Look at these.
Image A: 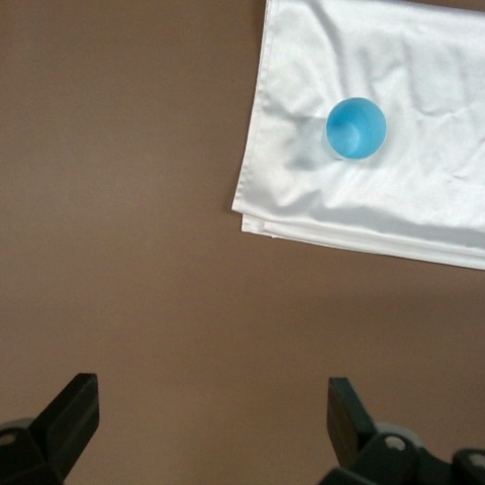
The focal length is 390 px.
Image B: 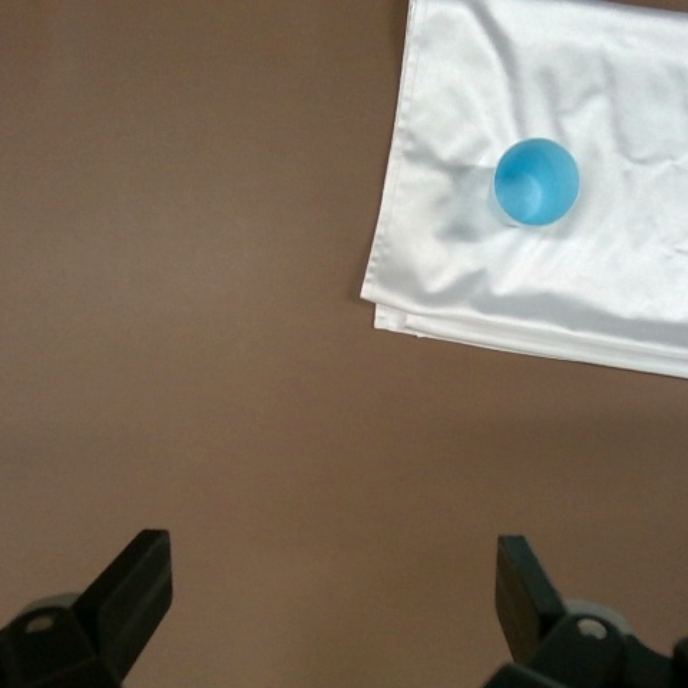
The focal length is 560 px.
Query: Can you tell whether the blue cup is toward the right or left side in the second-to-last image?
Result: Right
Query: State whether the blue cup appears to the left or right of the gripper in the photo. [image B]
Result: Right
